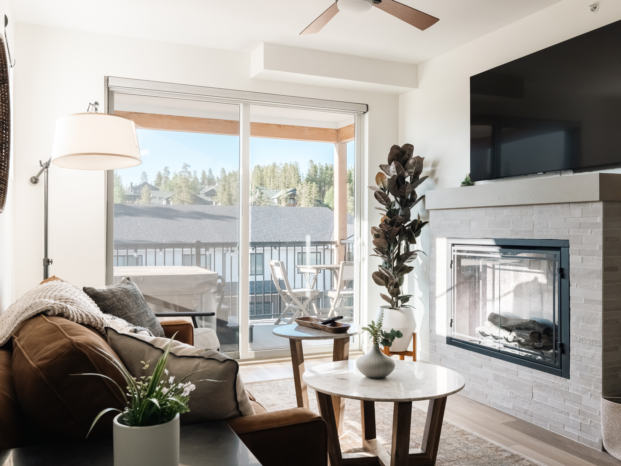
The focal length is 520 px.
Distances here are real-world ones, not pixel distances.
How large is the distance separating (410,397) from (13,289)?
3.02 metres

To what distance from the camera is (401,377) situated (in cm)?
231

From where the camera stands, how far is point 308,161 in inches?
189

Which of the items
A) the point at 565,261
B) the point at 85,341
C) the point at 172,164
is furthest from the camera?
the point at 172,164

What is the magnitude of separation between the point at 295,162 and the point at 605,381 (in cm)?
301

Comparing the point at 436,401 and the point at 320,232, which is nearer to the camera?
the point at 436,401

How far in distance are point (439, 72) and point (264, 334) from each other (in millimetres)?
2761

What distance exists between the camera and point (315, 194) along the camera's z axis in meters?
4.85

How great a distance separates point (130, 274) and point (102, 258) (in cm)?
29

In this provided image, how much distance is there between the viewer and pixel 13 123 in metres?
3.79

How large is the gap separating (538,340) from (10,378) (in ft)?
9.24

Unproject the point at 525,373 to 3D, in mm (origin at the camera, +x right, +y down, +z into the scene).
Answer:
(1321, 866, 3177)

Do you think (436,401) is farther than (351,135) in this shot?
No

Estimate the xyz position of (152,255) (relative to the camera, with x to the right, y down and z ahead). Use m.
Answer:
(-1.29, 0.19, 4.25)

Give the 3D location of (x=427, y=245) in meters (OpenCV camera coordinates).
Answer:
(1.02, 0.11, 4.48)

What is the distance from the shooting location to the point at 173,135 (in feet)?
14.2

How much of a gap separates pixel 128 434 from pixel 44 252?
325 cm

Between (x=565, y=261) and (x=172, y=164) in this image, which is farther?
(x=172, y=164)

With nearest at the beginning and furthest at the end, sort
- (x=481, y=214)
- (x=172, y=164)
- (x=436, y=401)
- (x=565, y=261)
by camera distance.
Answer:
(x=436, y=401) → (x=565, y=261) → (x=481, y=214) → (x=172, y=164)

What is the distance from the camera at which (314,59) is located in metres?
4.35

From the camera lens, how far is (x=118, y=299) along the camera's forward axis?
112 inches

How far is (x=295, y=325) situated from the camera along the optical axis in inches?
122

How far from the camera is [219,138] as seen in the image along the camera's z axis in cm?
447
